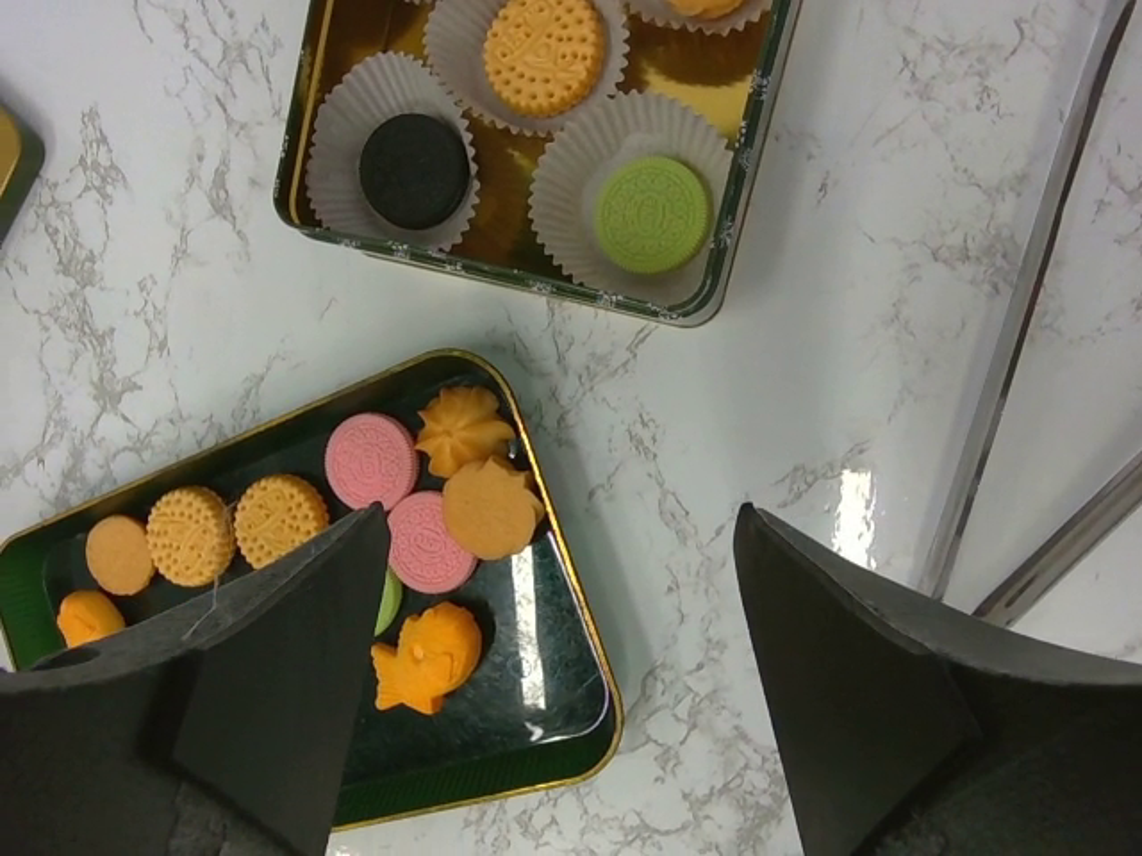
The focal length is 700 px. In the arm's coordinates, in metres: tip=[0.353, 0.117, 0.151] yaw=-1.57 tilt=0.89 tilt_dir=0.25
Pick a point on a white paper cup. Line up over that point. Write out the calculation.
White paper cup: pixel (386, 84)
Where the gripper would land: (664, 476)
Gap right in the image ≈ -0.108 m
Gap up in the image ≈ 0.160 m
Image right, in the arm's axes = (cos(yaw), sin(yaw)) = (cos(-1.57), sin(-1.57)) = (0.001, -1.000)
Image up, in the arm's axes = (-sin(yaw), cos(yaw)) = (1.000, 0.001)
Move = gap right · image right + gap up · image up = -0.108 · (0.001, -1.000) + 0.160 · (1.000, 0.001) = (0.160, 0.108) m
Target = tip + move = (0.353, 0.117) + (0.160, 0.108) = (0.513, 0.225) m
Distance to move = √(0.160² + 0.108²) = 0.193 m
Already lined up (within 0.02 m)? 0.193 ≥ 0.02, so no
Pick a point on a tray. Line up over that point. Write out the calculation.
Tray: pixel (532, 723)
Where the gripper would land: (664, 476)
Gap right in the image ≈ -0.057 m
Gap up in the image ≈ -0.108 m
Image right, in the arm's axes = (cos(yaw), sin(yaw)) = (cos(-1.57), sin(-1.57)) = (0.001, -1.000)
Image up, in the arm's axes = (-sin(yaw), cos(yaw)) = (1.000, 0.001)
Move = gap right · image right + gap up · image up = -0.057 · (0.001, -1.000) + (-0.108) · (1.000, 0.001) = (-0.108, 0.057) m
Target = tip + move = (0.353, 0.117) + (-0.108, 0.057) = (0.245, 0.174) m
Distance to move = √((-0.108)² + 0.057²) = 0.122 m
Already lined up (within 0.02 m)? 0.122 ≥ 0.02, so no
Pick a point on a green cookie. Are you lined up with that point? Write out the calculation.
Green cookie: pixel (652, 209)
Where the gripper would land: (664, 476)
Gap right in the image ≈ -0.001 m
Gap up in the image ≈ 0.102 m
Image right, in the arm's axes = (cos(yaw), sin(yaw)) = (cos(-1.57), sin(-1.57)) = (0.001, -1.000)
Image up, in the arm's axes = (-sin(yaw), cos(yaw)) = (1.000, 0.001)
Move = gap right · image right + gap up · image up = -0.001 · (0.001, -1.000) + 0.102 · (1.000, 0.001) = (0.102, 0.001) m
Target = tip + move = (0.353, 0.117) + (0.102, 0.001) = (0.455, 0.118) m
Distance to move = √(0.102² + 0.001²) = 0.102 m
Lined up (within 0.02 m)? 0.102 ≥ 0.02, so no
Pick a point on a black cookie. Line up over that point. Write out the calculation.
Black cookie: pixel (414, 159)
Where the gripper would land: (664, 476)
Gap right in the image ≈ -0.098 m
Gap up in the image ≈ 0.131 m
Image right, in the arm's axes = (cos(yaw), sin(yaw)) = (cos(-1.57), sin(-1.57)) = (0.001, -1.000)
Image up, in the arm's axes = (-sin(yaw), cos(yaw)) = (1.000, 0.001)
Move = gap right · image right + gap up · image up = -0.098 · (0.001, -1.000) + 0.131 · (1.000, 0.001) = (0.131, 0.098) m
Target = tip + move = (0.353, 0.117) + (0.131, 0.098) = (0.484, 0.215) m
Distance to move = √(0.131² + 0.098²) = 0.164 m
Already lined up (within 0.02 m)? 0.164 ≥ 0.02, so no
